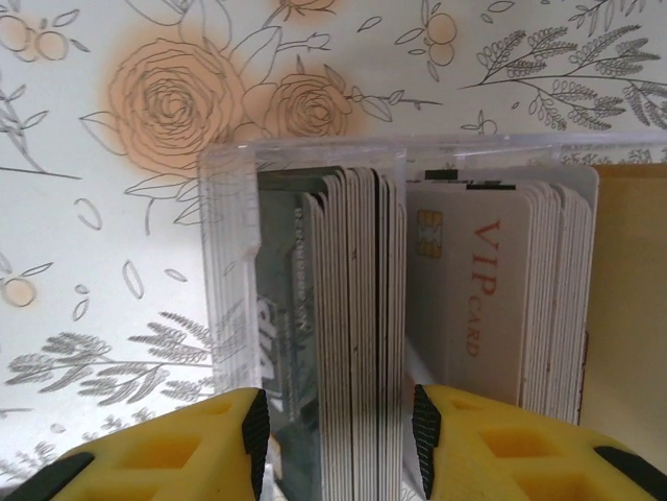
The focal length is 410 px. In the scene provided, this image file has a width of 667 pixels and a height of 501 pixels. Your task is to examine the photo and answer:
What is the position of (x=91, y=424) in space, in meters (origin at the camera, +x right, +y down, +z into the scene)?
(-0.085, 0.060, 0.140)

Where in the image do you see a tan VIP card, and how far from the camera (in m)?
(469,292), 0.086 m

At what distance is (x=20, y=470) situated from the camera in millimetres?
139

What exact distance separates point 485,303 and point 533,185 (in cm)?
2.5

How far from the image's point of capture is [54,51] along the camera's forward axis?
0.12m

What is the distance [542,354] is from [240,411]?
6.0 centimetres

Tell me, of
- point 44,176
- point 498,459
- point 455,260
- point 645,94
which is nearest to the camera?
point 498,459

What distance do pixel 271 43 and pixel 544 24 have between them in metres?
0.09

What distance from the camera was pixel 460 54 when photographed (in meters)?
0.14

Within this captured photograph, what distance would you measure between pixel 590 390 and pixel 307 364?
2.58 inches

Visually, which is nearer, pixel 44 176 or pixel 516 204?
pixel 516 204

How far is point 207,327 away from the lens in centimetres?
14.0

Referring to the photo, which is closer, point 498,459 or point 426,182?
point 498,459

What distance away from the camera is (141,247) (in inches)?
5.20

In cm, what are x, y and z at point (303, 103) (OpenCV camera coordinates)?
(-1.1, -4.7, 13.2)

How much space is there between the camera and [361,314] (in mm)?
86

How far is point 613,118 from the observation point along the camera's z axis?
14.9 cm

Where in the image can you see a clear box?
(224, 240)

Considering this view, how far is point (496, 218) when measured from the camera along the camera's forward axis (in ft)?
0.26
